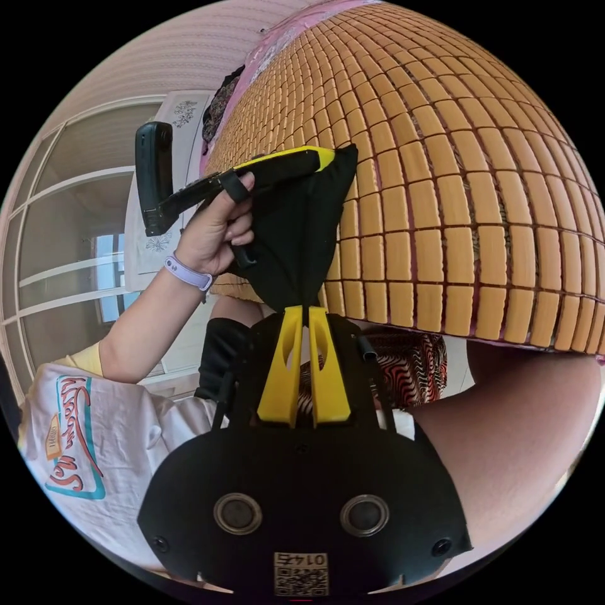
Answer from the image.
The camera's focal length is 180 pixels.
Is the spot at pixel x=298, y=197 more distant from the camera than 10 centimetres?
Yes.
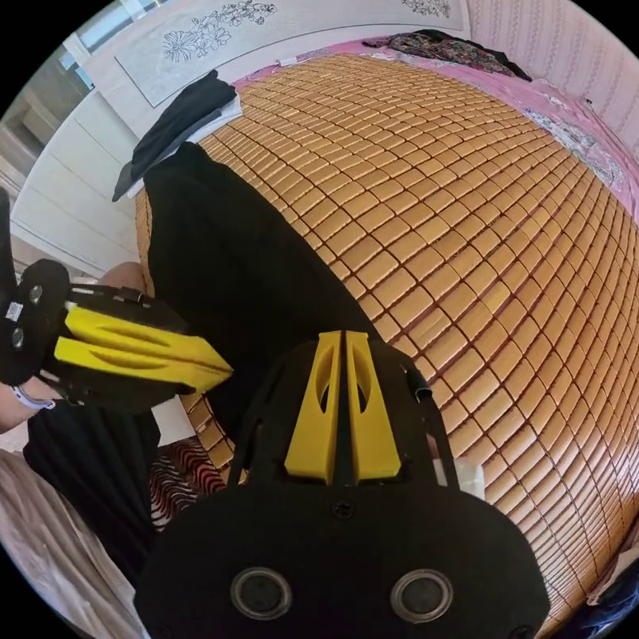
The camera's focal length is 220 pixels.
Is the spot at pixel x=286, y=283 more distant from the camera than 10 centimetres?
Yes.
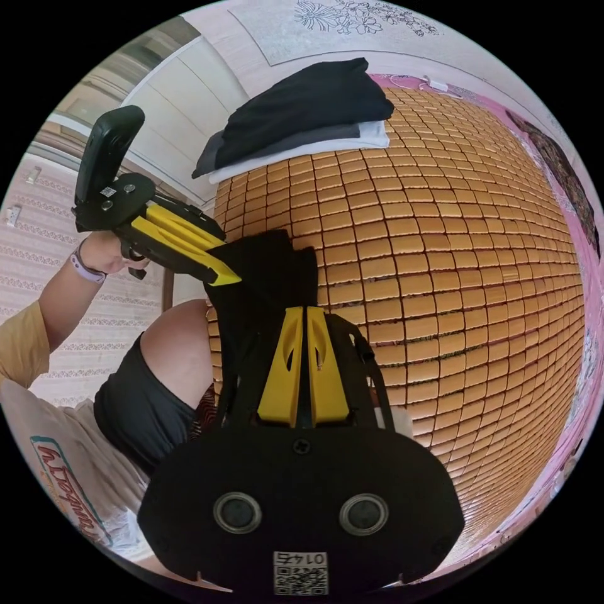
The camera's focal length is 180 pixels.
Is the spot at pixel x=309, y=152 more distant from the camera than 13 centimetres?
Yes.
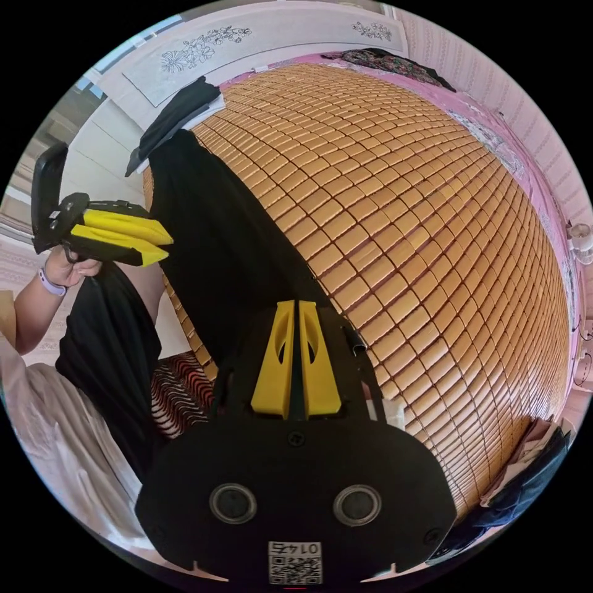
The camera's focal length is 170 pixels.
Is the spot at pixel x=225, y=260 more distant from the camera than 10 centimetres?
Yes.
